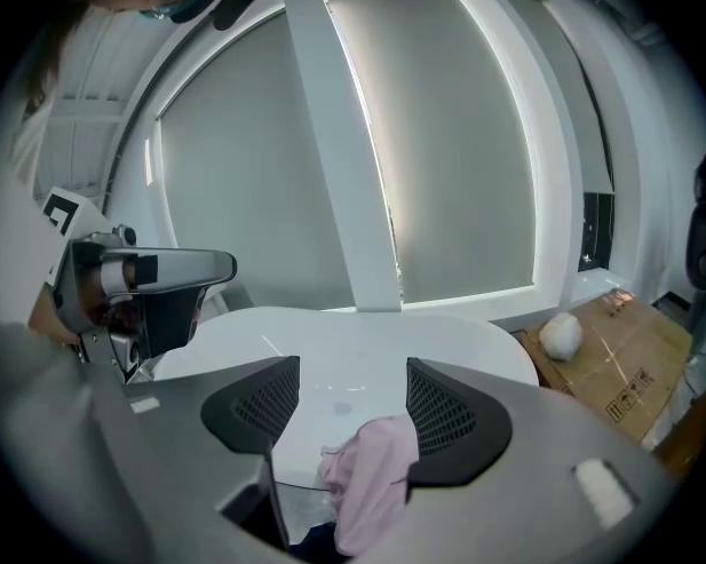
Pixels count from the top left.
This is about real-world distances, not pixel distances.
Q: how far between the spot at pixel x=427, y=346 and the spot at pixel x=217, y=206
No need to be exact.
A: approx. 140 cm
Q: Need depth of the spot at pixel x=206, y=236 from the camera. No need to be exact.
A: approx. 101 cm
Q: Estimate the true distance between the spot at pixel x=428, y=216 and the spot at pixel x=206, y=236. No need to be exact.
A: approx. 144 cm
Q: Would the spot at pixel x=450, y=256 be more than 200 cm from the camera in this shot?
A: no
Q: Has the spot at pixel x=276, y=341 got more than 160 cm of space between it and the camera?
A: no
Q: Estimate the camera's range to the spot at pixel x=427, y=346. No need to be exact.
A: approx. 61 cm
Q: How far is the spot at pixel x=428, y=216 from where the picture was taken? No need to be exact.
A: approx. 71 cm
